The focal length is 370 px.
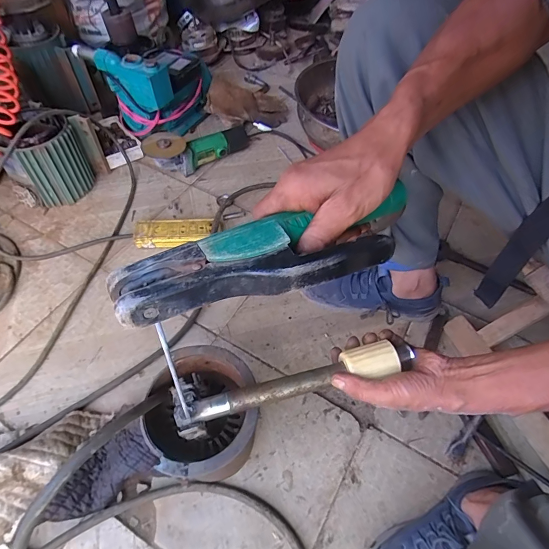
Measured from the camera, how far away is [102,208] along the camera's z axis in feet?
2.754

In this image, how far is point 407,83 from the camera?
295mm

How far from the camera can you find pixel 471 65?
0.313m

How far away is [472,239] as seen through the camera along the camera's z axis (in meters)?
0.820

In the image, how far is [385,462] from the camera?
0.563 m

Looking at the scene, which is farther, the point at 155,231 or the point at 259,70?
the point at 259,70

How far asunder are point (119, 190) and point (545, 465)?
0.972 metres

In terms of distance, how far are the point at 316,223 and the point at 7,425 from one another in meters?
0.597

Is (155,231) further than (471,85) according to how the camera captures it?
Yes

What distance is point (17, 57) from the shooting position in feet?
2.723

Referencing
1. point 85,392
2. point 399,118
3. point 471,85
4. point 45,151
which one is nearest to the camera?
point 399,118

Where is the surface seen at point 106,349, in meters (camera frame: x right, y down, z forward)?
(-0.296, 0.132, 0.647)

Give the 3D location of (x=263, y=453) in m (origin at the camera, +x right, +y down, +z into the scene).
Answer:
(-0.017, 0.275, 0.564)

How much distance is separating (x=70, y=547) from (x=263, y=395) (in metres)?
0.361

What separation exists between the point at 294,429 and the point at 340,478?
96 millimetres

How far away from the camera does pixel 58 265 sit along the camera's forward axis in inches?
29.26

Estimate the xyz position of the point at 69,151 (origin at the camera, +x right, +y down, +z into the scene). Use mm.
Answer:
(-433, -260, 774)

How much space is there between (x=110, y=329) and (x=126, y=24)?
0.850 metres

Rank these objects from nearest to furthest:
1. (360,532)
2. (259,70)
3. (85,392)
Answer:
1. (360,532)
2. (85,392)
3. (259,70)

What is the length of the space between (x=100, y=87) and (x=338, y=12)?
2.905 feet

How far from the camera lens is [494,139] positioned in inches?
16.15

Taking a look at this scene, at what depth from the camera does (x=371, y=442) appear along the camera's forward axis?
578 millimetres

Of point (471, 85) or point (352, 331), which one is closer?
point (471, 85)
